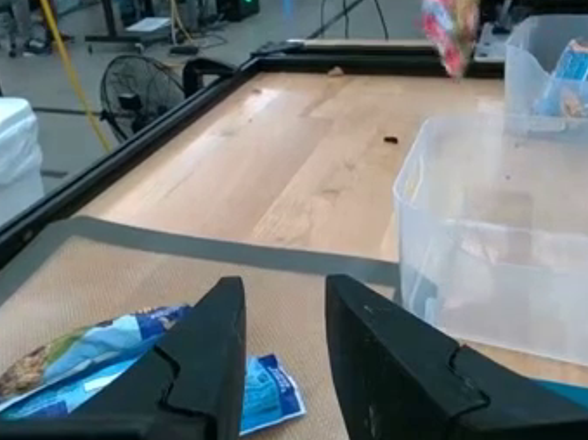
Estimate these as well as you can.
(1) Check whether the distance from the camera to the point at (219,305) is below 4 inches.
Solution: Yes
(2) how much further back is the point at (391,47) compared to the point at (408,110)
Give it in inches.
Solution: 6.6
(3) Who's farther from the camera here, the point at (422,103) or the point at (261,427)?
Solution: point at (422,103)
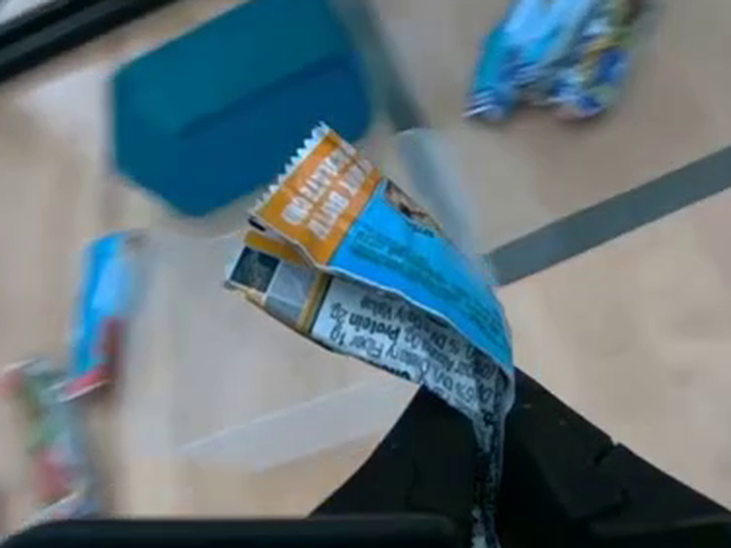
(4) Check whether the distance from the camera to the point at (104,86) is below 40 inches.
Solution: Yes
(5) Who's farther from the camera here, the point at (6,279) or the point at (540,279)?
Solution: point at (6,279)
